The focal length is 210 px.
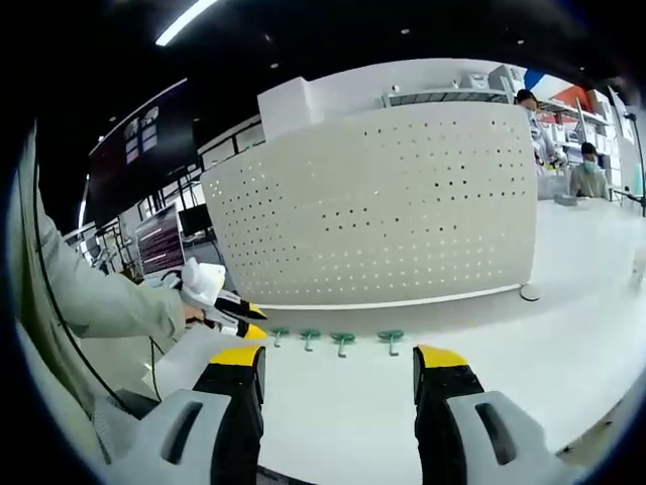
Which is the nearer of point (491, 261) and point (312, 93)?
point (491, 261)

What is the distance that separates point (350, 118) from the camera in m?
0.31

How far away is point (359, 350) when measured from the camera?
32.7 cm

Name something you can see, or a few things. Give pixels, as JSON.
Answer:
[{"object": "sleeve", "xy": [91, 293]}]

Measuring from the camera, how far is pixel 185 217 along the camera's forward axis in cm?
233.3

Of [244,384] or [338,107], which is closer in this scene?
[244,384]

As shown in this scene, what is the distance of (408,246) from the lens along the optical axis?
366 millimetres

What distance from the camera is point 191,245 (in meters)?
2.35

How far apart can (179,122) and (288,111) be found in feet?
7.87

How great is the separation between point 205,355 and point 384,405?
38.1 cm

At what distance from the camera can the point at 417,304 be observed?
0.40m

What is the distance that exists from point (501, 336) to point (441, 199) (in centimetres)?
25.4

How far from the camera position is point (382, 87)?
2154 millimetres

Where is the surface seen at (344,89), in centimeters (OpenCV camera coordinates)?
(13.3, -212.5, 227.7)

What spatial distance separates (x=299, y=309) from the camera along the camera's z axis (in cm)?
48.5

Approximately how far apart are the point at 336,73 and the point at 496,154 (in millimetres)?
2989

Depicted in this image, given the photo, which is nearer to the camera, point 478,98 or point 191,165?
point 191,165

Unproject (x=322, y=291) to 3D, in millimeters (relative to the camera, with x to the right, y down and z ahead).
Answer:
(-26, 92, 449)
